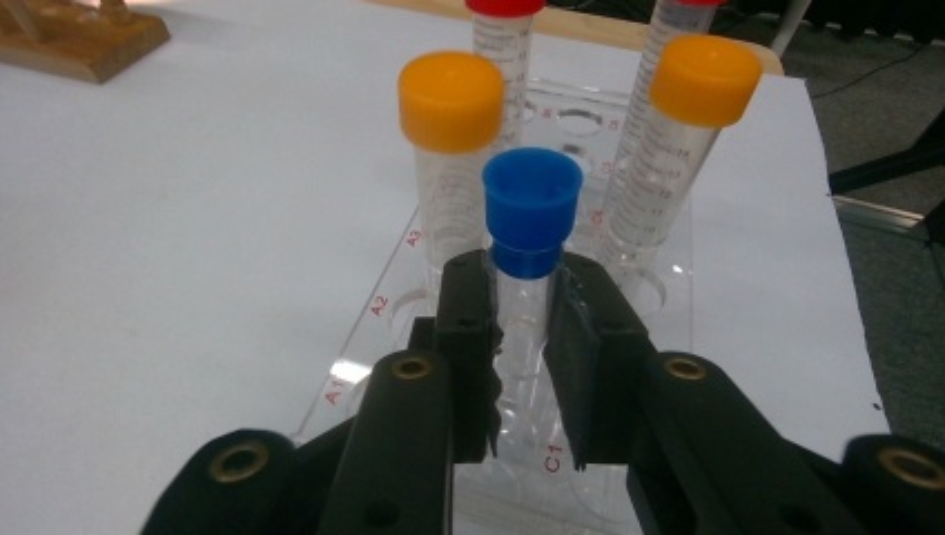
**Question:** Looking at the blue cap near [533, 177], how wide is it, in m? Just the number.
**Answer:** 0.012

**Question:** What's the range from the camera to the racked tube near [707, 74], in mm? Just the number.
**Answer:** 97

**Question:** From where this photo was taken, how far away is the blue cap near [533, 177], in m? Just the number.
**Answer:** 0.065

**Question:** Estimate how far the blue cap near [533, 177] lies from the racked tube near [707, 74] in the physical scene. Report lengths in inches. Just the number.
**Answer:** 2.3

